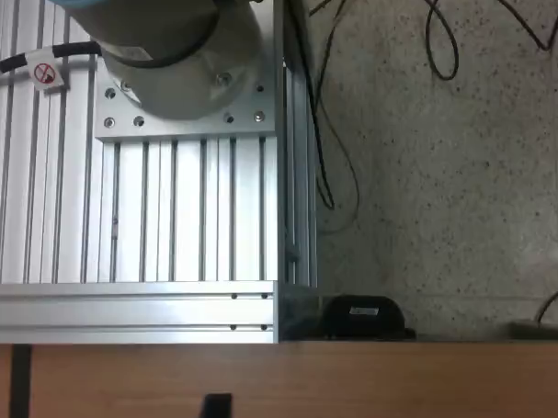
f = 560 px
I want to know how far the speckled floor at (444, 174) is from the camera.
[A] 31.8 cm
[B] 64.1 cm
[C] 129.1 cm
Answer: C
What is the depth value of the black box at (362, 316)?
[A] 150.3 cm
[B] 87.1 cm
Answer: B
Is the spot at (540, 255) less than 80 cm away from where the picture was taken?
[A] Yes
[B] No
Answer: B
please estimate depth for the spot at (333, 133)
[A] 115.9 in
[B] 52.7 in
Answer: B
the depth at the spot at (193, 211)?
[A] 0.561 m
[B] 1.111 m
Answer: A
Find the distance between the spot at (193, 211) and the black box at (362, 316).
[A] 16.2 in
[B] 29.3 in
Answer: A
